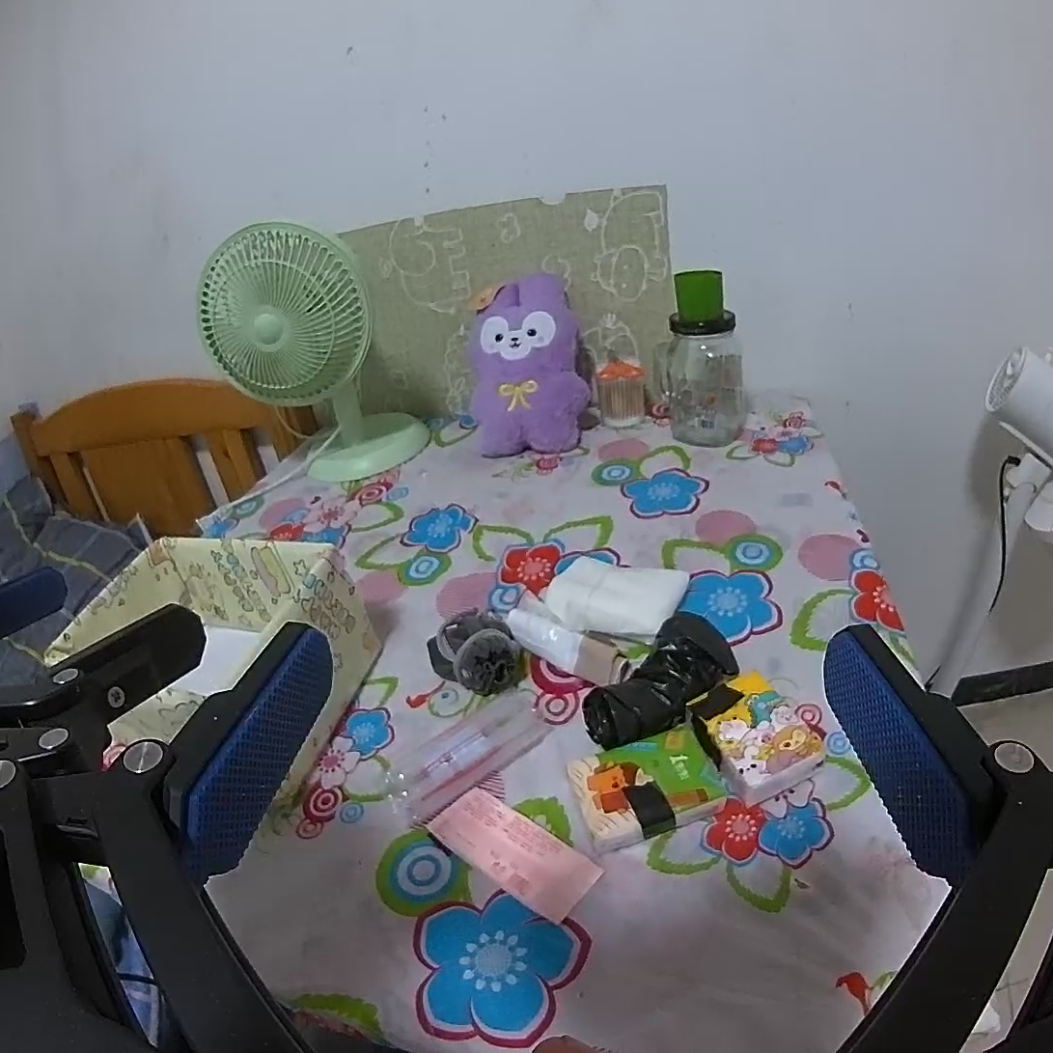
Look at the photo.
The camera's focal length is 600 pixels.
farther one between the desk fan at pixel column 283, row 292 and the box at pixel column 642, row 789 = desk fan
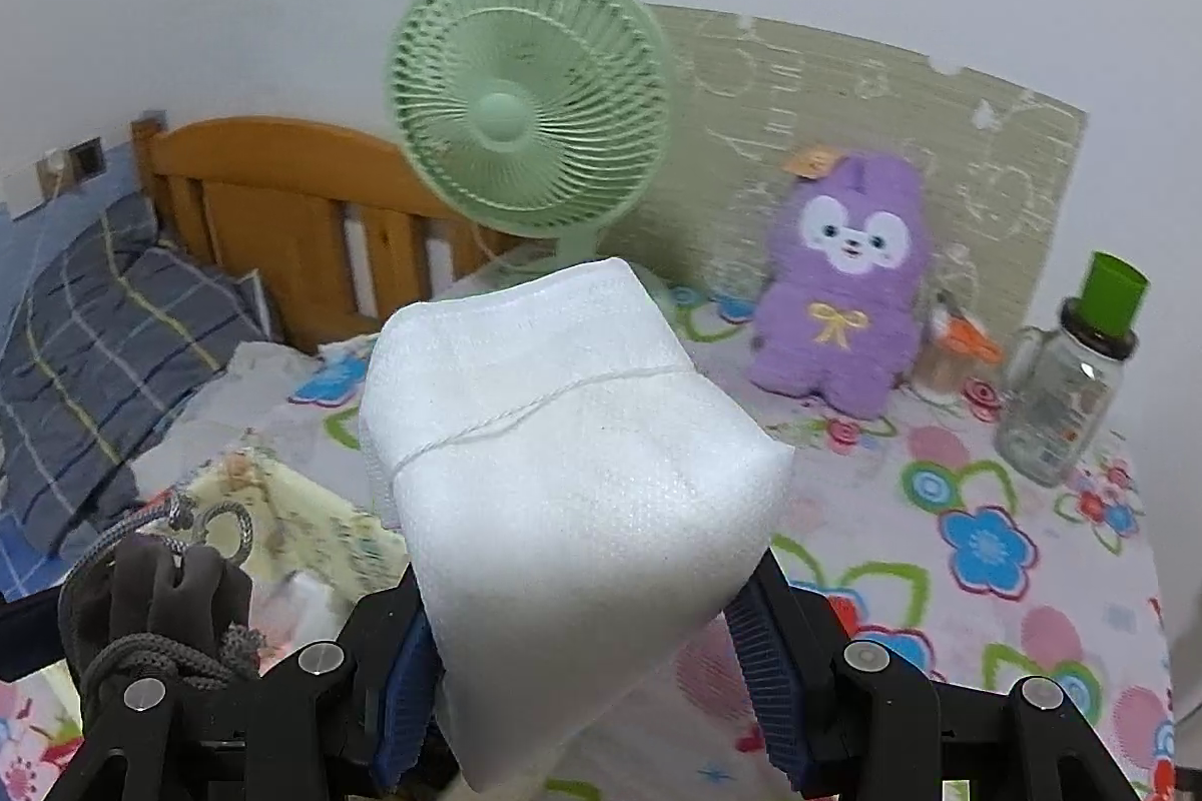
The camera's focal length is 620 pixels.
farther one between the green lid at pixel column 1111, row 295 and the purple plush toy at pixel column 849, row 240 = purple plush toy
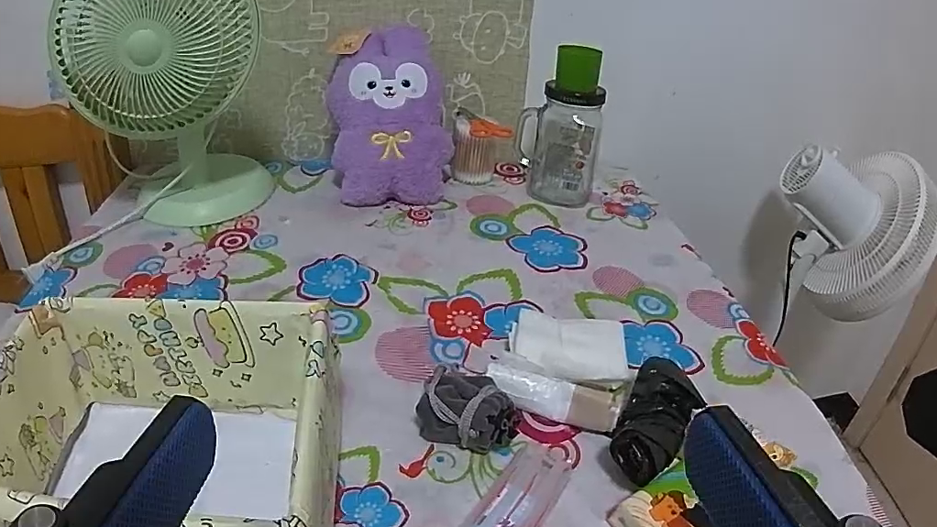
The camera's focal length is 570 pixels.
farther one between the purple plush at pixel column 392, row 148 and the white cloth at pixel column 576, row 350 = purple plush
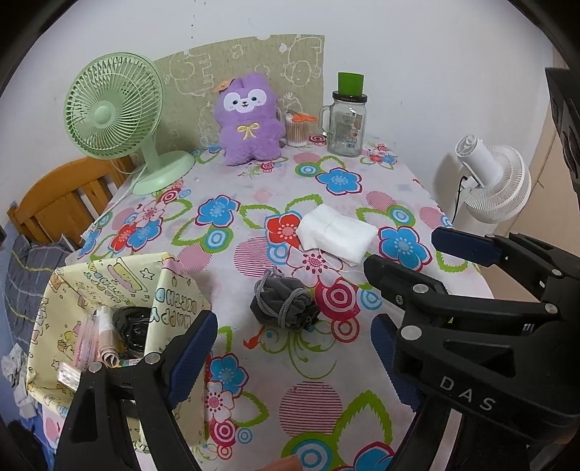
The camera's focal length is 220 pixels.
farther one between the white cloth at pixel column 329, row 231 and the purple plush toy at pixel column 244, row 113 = purple plush toy
